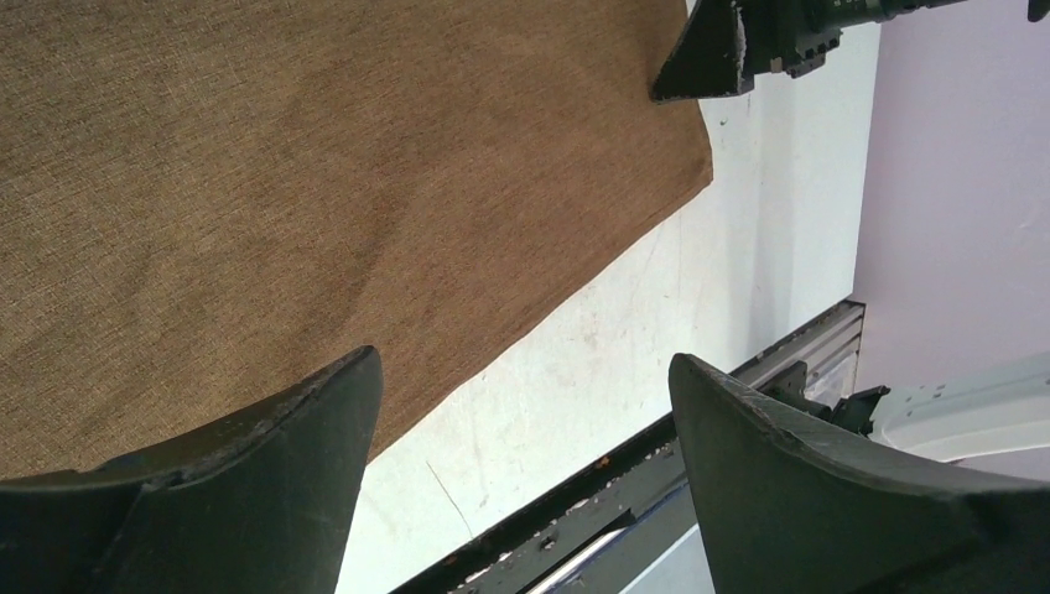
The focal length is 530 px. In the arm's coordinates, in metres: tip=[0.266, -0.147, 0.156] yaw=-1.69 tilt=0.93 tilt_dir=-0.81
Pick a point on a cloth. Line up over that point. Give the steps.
Cloth: pixel (315, 178)
Where the gripper would land: (330, 289)
Offset right in the image ≈ -0.003 m
Offset up in the image ≈ 0.052 m
Image right, in the arm's axes = (cos(yaw), sin(yaw)) = (cos(-1.69), sin(-1.69)) = (-0.119, -0.993)
Image up, in the arm's axes = (-sin(yaw), cos(yaw)) = (0.993, -0.119)
Move = offset right × image right + offset up × image up = -0.003 × (-0.119, -0.993) + 0.052 × (0.993, -0.119) = (0.052, -0.003) m
Goal = tip + move = (0.266, -0.147) + (0.052, -0.003) = (0.318, -0.150) m
Length of the move = √(0.052² + (-0.003)²) = 0.052 m
Lined up before the move (within 0.02 m)? 0.052 ≥ 0.02, so no
